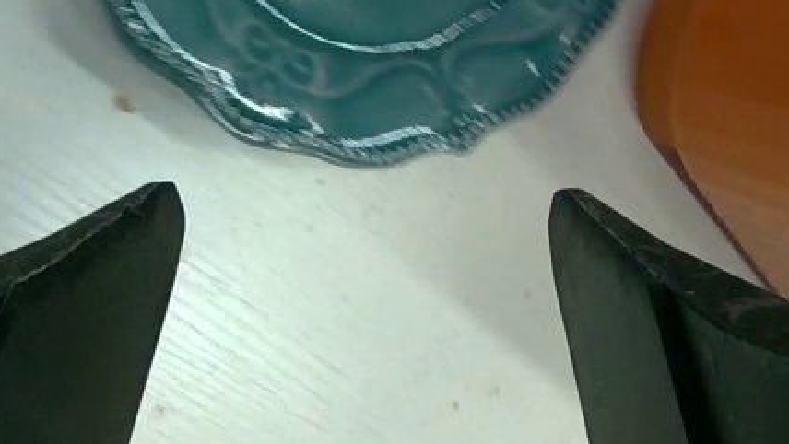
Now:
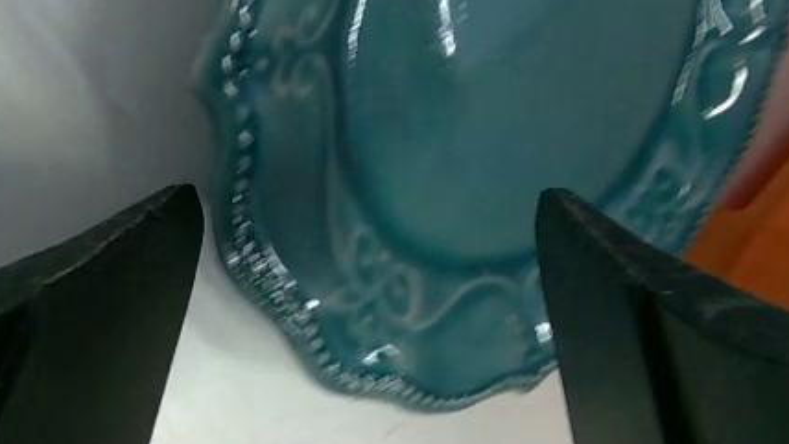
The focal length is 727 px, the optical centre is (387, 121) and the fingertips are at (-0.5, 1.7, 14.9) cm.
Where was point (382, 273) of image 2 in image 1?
[281, 53]
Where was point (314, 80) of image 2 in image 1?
out of view
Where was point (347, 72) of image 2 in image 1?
out of view
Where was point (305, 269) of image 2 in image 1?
[195, 45]
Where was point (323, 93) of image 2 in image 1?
out of view
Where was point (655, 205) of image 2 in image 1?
out of view
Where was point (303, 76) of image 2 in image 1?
out of view
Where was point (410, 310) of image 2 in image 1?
[315, 81]
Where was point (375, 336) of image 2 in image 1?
[278, 97]
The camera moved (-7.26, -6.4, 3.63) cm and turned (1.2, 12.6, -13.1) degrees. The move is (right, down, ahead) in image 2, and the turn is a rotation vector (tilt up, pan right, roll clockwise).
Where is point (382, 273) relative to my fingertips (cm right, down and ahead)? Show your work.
Same point in image 1: (281, 53)
Lens distortion: small
Without the rotation = (281, 53) rotated by (-1.2, -12.6, 13.1) degrees = (129, 23)
Shift in x = 129 - 382 = -253 px
Pixels from centre = 129 - 387 = -258 px
Depth = (focal length · move right - pixels from centre · move ahead) / shift = (727 · (-7.26) - (-258) · 3.63) / (-253) = (-5278.02 - (-936.54)) / (-253) = -4341.48 / (-253) = 17.2 cm
Right of the camera = (x - centre x) · depth / focal length = (382 - 387) · 17.2 / 727 = -0.1 cm
Down from the camera = (y - centre y) · depth / focal length = (273 - 121) · 17.2 / 727 = 3.6 cm
Offset = (right, down, depth) - fingertips = (-0.1, 3.6, 17.2) - (-0.5, 1.7, 14.9) = (0.4, 1.9, 2.3) cm
Is that point where the fingertips would close? no
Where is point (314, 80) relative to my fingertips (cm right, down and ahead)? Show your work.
Same point in image 1: out of view, so can't triangulate
Depth by eye ≈ 14.0 cm
Right of the camera = (x - centre x) · depth / focal length = (314 - 387) · 14.0 / 727 = -1.4 cm
Down from the camera = (y - centre y) · depth / focal length = (80 - 121) · 14.0 / 727 = -0.8 cm
Offset = (right, down, depth) - fingertips = (-1.4, -0.8, 14.0) - (-0.5, 1.7, 14.9) = (-0.9, -2.5, -0.9) cm
Is that point where the fingertips would close? no
